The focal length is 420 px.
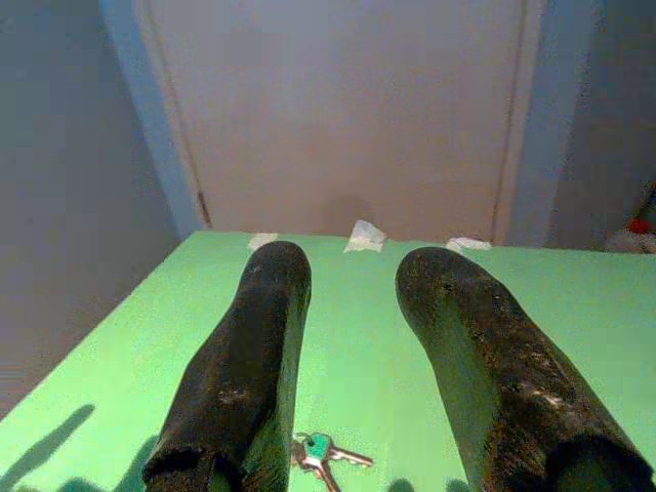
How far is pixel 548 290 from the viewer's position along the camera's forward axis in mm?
352

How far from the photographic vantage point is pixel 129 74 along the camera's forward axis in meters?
1.027

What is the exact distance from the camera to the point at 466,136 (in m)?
0.929

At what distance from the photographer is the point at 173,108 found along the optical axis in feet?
3.442

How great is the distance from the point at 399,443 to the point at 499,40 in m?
0.841

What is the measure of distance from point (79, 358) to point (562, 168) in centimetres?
96.7

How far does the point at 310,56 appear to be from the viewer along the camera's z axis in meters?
0.910

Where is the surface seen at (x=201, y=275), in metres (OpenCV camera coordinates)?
(-0.125, 0.034, 0.417)

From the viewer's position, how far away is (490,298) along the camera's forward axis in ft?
0.237

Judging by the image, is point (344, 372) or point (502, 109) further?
point (502, 109)

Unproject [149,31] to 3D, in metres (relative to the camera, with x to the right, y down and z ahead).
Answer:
(-0.410, -0.489, 0.960)

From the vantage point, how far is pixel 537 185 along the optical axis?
3.115 feet

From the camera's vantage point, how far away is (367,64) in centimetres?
89.3

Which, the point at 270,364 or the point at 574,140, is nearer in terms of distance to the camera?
the point at 270,364

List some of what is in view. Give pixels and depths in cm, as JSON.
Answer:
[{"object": "keys", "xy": [320, 451], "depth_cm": 24.1}]

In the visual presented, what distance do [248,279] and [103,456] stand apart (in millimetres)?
245

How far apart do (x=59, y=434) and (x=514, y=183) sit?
3.139ft

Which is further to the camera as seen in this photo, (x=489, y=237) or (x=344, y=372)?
(x=489, y=237)
